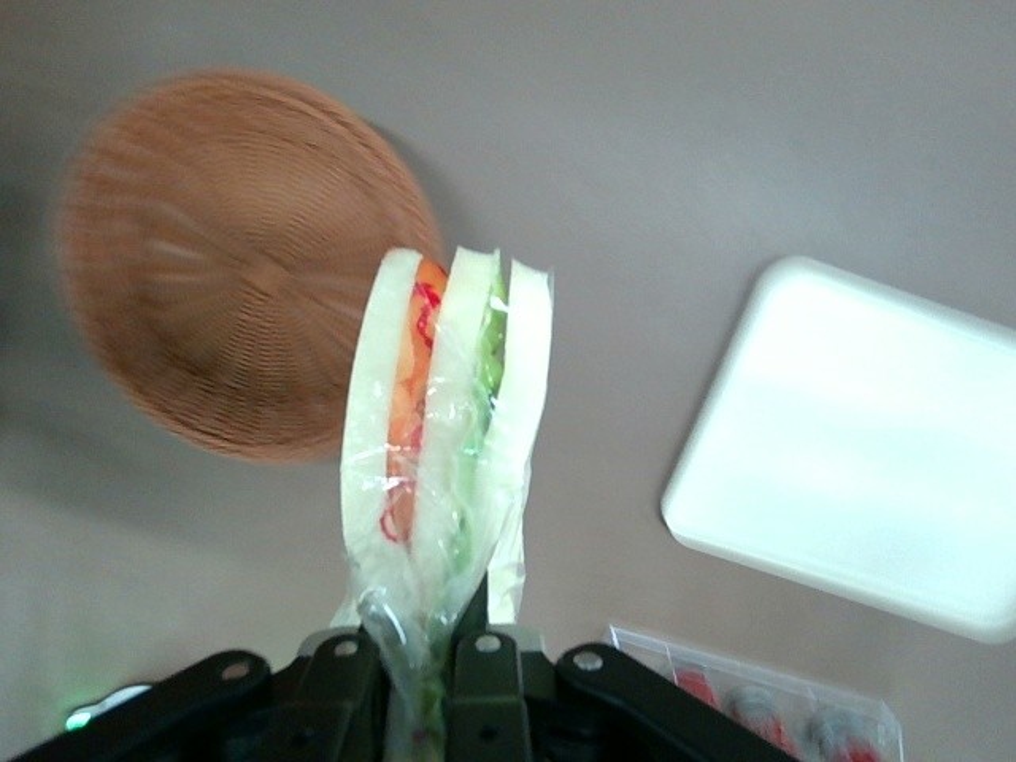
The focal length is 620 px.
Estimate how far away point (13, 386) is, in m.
0.55
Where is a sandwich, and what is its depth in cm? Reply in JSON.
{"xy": [453, 421], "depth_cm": 13.9}
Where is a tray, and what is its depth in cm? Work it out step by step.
Location: (865, 445)
Edge pixels: (829, 593), (924, 300)
Size in the image = √((924 - 829)² + (593 - 300)²) = 308 px
Physical size ≈ 28.6 cm
Depth = focal length × physical size / size in the image = 620 × 28.6 / 308 = 57.6 cm
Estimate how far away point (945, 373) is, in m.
0.53
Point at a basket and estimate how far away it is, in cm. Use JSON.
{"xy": [223, 269], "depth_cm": 50.5}
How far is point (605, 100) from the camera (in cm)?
47.5
